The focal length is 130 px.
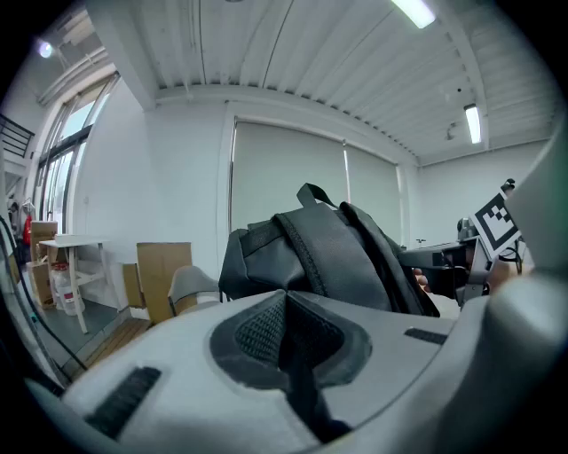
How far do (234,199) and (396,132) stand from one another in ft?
9.95

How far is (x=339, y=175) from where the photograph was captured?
1.83 meters

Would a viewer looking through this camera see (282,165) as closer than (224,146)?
No

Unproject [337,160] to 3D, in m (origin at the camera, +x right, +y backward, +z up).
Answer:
(0.778, -1.816, 0.981)

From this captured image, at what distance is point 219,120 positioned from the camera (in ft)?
4.09

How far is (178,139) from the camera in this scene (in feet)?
3.69

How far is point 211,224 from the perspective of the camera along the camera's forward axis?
4.063ft

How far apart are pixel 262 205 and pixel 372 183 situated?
6.108 ft

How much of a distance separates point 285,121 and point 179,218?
174.3 cm

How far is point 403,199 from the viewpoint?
86.71 inches

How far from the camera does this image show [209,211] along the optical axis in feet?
4.04

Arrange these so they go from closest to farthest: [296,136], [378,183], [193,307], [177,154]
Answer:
[193,307]
[177,154]
[296,136]
[378,183]

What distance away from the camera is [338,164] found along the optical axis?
1820 millimetres

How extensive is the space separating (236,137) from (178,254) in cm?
152.1

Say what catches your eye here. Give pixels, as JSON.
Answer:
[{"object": "backpack", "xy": [328, 258]}]

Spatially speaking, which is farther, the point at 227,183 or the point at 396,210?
the point at 396,210

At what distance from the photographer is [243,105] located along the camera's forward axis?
4.326 ft

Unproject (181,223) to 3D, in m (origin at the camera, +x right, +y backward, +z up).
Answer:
(-1.049, -1.153, 0.024)
